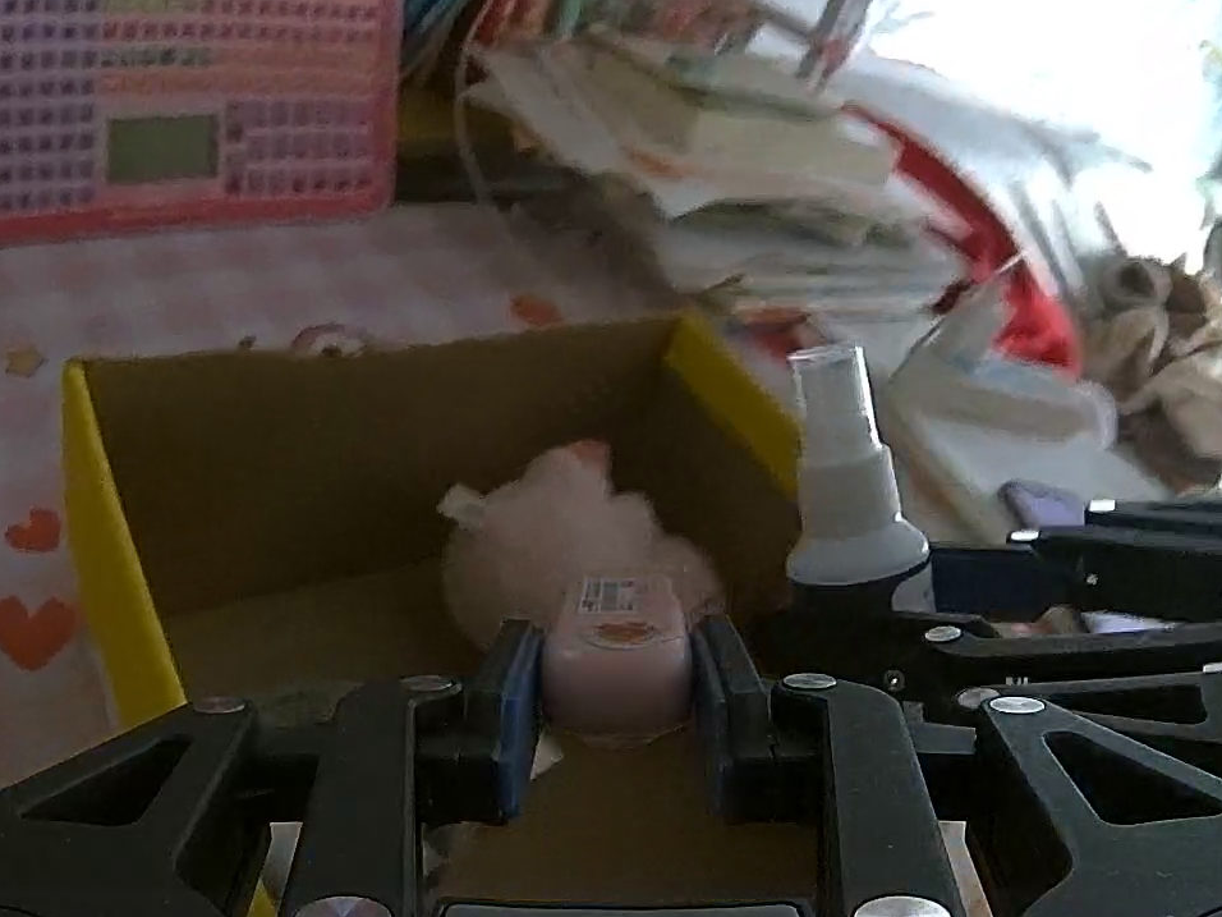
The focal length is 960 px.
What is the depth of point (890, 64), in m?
1.35
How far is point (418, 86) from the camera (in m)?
0.71
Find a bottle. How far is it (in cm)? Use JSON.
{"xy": [846, 501], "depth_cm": 19.9}
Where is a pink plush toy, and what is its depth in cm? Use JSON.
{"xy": [554, 539], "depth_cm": 32.4}
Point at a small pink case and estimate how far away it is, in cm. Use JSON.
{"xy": [619, 654], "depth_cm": 11.9}
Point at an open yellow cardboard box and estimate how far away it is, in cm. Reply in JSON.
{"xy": [91, 501], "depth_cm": 21.9}
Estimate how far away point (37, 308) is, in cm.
42.0
